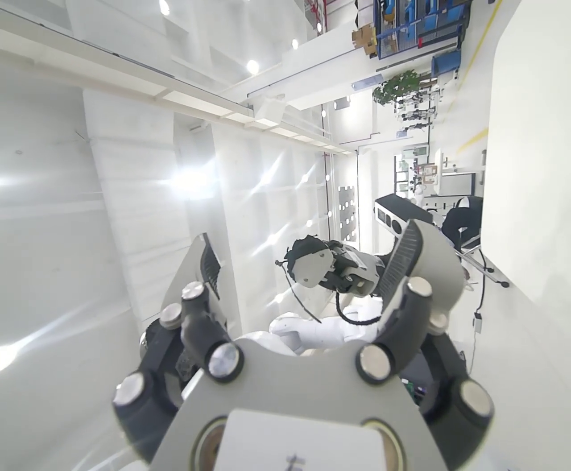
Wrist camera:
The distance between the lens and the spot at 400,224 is 23 centimeters.
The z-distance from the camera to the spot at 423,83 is 472 centimeters.
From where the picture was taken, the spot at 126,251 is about 402 centimeters away.
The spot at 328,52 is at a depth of 489 centimeters.
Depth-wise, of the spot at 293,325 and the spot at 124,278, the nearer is the spot at 293,325.
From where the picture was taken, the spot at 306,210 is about 732 centimeters away.
